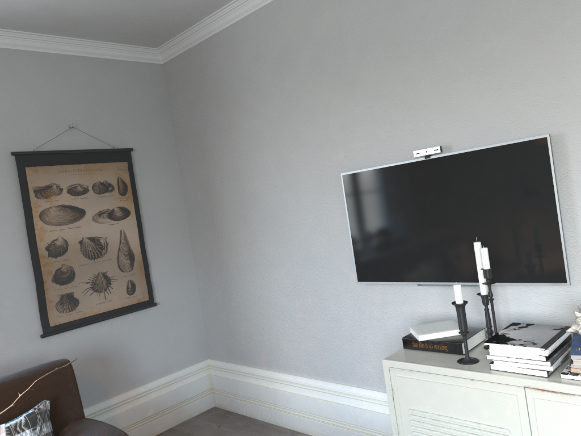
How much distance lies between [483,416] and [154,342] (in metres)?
2.45

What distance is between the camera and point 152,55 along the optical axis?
3.76 metres

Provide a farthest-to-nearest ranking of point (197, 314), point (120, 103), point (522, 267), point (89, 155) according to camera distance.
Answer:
1. point (197, 314)
2. point (120, 103)
3. point (89, 155)
4. point (522, 267)

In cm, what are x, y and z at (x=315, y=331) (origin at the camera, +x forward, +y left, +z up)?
(307, -15, -71)

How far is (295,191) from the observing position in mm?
3037

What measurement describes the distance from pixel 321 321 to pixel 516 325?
4.22 feet

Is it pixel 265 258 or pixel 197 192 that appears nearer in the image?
pixel 265 258

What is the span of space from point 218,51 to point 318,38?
0.89 meters

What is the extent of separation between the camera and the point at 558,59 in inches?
77.3

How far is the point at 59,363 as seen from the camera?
2.61 metres

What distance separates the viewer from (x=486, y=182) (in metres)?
2.18

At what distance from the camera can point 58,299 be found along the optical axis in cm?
313

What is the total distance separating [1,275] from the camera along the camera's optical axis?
2.95 m

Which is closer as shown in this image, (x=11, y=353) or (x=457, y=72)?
(x=457, y=72)

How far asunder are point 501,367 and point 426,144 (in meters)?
1.07

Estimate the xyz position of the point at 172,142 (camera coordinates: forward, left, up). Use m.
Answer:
(3.85, 0.90, 0.55)

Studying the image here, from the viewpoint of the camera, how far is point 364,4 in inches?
100

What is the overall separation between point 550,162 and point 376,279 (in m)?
1.03

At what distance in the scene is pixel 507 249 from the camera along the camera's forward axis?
2154 millimetres

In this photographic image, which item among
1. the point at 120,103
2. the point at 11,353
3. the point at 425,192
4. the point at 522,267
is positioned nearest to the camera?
the point at 522,267

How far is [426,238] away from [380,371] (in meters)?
0.84

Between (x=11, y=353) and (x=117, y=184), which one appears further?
(x=117, y=184)

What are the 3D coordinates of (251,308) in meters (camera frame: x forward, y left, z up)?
(3.47, 0.27, -0.65)
